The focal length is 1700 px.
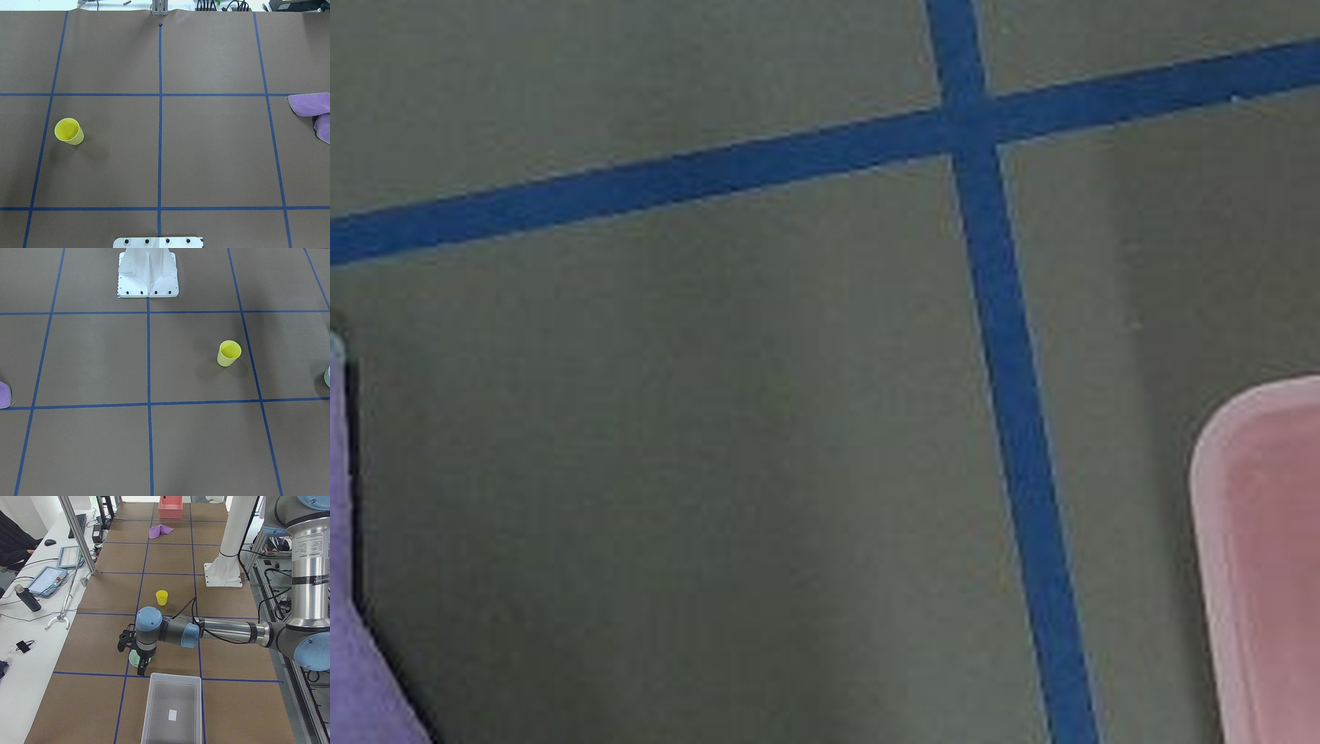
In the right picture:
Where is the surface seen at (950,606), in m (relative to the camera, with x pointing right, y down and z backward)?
(0.027, 0.050, -0.362)

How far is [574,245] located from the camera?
378 millimetres

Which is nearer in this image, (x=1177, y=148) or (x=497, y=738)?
(x=1177, y=148)

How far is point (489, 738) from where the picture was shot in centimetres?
38.0

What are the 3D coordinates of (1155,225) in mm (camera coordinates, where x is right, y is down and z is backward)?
(70, -31, -357)

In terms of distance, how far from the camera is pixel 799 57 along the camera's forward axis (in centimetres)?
37.0

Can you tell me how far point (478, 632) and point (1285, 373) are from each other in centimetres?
18.2

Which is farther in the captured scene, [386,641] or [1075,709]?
[386,641]

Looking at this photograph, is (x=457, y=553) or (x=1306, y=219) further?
(x=457, y=553)

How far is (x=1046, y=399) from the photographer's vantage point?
360mm

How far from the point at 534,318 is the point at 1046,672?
13.4 centimetres

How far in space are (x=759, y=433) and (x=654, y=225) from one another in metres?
0.05

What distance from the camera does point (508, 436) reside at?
380 mm

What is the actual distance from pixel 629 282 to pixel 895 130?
66mm

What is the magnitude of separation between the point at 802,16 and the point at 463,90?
7.6 cm

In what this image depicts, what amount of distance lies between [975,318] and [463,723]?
14.1cm

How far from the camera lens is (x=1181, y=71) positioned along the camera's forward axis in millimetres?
357

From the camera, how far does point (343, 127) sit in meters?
0.39

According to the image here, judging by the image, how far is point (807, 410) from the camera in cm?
36.9

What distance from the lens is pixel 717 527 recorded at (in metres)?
0.37

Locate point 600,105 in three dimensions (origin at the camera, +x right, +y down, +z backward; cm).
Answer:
(-4.8, -5.8, -37.7)
